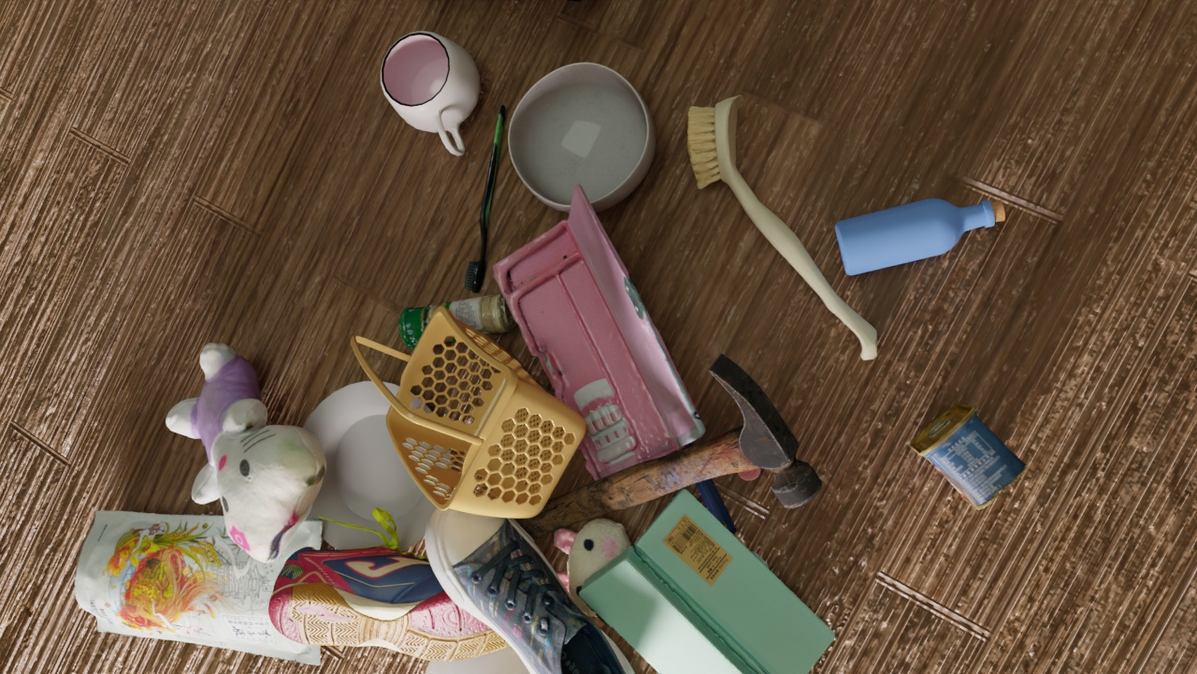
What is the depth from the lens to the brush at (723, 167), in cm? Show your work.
Edge pixels: (714, 105), (864, 360)
Real span across the line of sight ~ 25.8 cm
Apparent span = sqrt((864 - 714)**2 + (360 - 105)**2) = 296 px
Focal length ~ 860 px
Depth = focal length * real span / apparent span = 860 * 25.8 / 296 = 75.0 cm
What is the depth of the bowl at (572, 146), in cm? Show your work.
Edge pixels: (568, 64), (567, 211)
Real span across the line of sight ~ 13.6 cm
Apparent span = sqrt((568 - 567)**2 + (211 - 64)**2) = 147 px
Depth = focal length * real span / apparent span = 860 * 13.6 / 147 = 79.6 cm
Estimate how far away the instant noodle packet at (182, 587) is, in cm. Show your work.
Edge pixels: (89, 531), (321, 545)
Real span across the line of sight ~ 23.8 cm
Apparent span = sqrt((321 - 89)**2 + (545 - 531)**2) = 232 px
Depth = focal length * real span / apparent span = 860 * 23.8 / 232 = 88.2 cm
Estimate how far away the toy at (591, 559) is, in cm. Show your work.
Edge pixels: (594, 519), (594, 615)
Real span across the line of sight ~ 8.6 cm
Apparent span = 615 - 519 = 96 px
Depth = focal length * real span / apparent span = 860 * 8.6 / 96 = 77.0 cm
